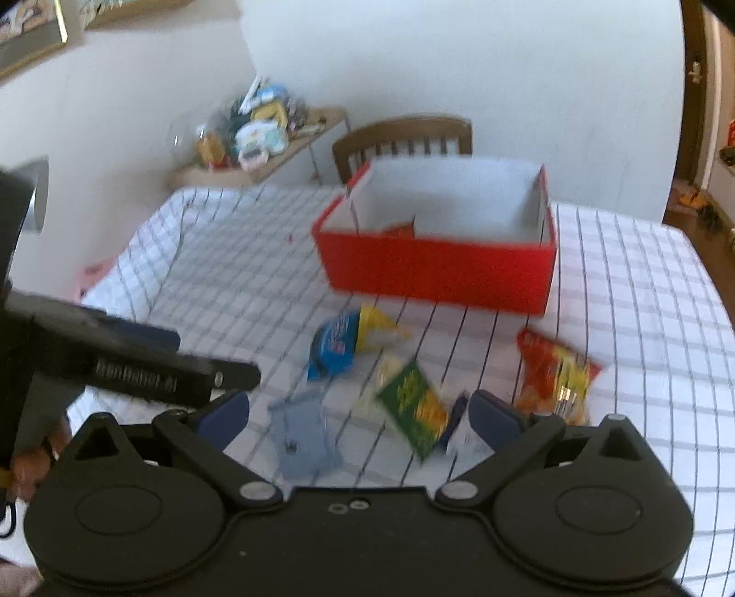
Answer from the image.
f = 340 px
range to the point at (292, 52)	101.1 centimeters
the point at (609, 295) camera range	36.4 centimeters
camera depth of the point at (327, 228)	42.2 centimeters
the point at (414, 437) / the point at (117, 414) distance	41.7 centimeters
camera depth of the point at (594, 173)	95.3 centimeters
Euclidean the point at (292, 52)–the point at (609, 295)	131.3 centimeters
the point at (117, 414) depth (from camera)	38.8 centimeters
